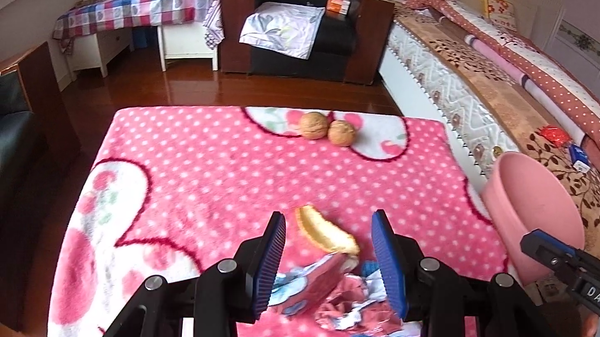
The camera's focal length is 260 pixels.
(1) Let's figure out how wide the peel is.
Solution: 2.7 centimeters
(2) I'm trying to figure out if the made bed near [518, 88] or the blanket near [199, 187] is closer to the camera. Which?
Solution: the blanket
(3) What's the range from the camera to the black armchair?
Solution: 126.6 centimeters
